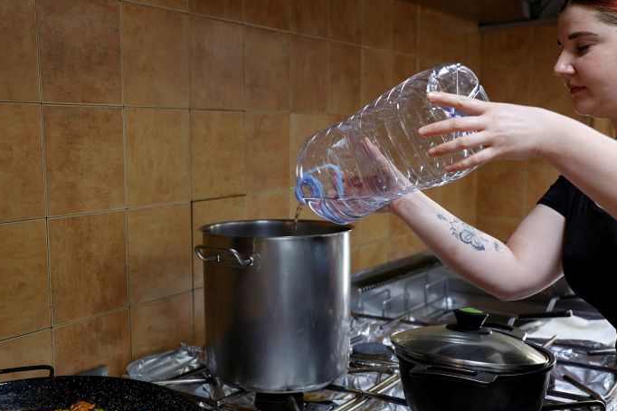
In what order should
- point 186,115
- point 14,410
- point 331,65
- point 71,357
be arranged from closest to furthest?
point 14,410 < point 71,357 < point 186,115 < point 331,65

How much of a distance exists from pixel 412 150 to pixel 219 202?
588mm

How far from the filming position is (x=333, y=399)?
1.32m

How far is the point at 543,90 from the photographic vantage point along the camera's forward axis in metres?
2.95

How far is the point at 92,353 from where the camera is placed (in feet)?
4.61

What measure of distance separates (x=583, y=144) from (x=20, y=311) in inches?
39.1

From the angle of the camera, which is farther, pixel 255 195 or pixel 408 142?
pixel 255 195

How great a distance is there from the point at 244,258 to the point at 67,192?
0.42 meters

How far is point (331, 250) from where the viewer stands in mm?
1209

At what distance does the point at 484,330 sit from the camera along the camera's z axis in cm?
120

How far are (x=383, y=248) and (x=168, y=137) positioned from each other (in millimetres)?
1112

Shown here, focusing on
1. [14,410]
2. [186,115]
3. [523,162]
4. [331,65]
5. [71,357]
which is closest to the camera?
[14,410]

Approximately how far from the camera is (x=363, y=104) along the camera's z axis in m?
2.31

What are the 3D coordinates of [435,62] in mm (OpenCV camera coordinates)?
(483, -548, 2738)

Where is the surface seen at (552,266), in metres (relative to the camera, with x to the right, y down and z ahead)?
(0.48, 0.12, 1.40)

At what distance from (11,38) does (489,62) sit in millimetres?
2273

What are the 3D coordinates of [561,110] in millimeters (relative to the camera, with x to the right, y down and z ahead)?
(1016, -378, 2914)

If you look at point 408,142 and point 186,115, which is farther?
point 186,115

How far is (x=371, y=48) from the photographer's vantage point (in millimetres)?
2339

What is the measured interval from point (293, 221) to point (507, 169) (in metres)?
1.89

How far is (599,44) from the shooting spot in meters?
1.17

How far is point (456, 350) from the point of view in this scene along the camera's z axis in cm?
113
